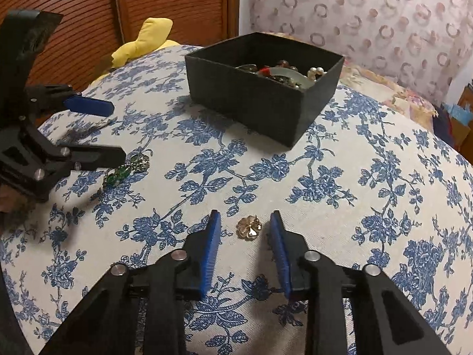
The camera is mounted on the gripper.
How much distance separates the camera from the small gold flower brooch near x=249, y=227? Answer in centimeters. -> Approximately 12.8 cm.
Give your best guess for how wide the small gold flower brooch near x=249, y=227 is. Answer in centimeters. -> It measures about 1.6 cm.
